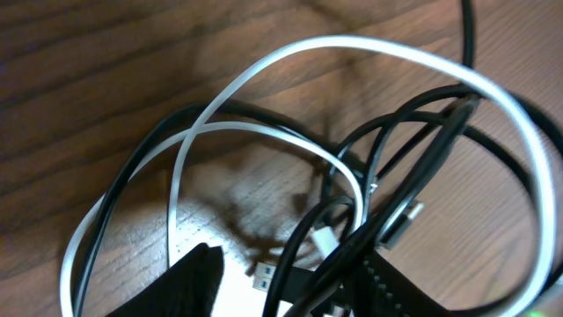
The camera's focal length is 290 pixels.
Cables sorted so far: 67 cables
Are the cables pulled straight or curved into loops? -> The cables are curved into loops.
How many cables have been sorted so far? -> 67 cables
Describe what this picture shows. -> A close-up of black and white cables looped and bunched together over a brown wood-grain surface, with dark gripper parts at the bottom edge.
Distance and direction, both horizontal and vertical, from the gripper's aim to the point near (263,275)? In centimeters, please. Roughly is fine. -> Left 1 cm, down 4 cm.
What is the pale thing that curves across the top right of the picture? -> A white cable
